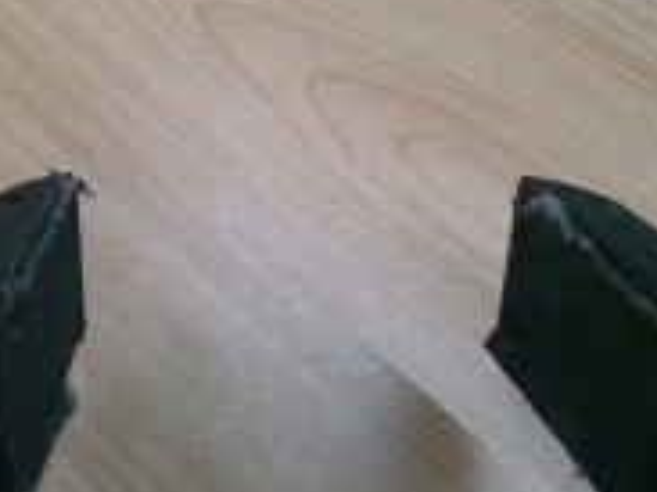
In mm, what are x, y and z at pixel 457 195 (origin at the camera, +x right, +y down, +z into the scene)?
(22, -9, 142)

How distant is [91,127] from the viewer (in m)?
0.137

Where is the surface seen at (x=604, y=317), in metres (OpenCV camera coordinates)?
(0.027, 0.007, 0.081)

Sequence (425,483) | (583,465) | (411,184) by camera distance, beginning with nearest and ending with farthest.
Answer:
(583,465), (425,483), (411,184)

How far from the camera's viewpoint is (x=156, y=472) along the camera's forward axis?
107 millimetres

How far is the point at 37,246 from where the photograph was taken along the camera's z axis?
8.0 centimetres

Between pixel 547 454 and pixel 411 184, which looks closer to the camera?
pixel 547 454

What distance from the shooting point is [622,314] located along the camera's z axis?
0.256ft

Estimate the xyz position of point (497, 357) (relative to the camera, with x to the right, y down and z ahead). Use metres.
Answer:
(0.025, 0.017, 0.122)

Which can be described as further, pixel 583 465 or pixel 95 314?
pixel 95 314

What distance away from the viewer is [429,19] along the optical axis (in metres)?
0.166

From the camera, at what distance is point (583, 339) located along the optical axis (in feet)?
0.277

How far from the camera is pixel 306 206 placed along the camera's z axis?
0.136 m

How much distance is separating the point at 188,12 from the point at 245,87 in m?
0.024

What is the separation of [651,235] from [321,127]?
73 millimetres

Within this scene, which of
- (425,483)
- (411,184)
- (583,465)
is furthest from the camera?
(411,184)

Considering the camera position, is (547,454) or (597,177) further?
(597,177)

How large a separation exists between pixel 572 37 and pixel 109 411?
0.401ft

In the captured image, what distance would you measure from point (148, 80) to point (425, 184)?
55mm

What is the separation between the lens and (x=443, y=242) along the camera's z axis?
13.6 centimetres

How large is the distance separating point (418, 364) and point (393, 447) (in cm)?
1.4

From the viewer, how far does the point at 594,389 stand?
3.27 inches

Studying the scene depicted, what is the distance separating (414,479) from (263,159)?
60 mm
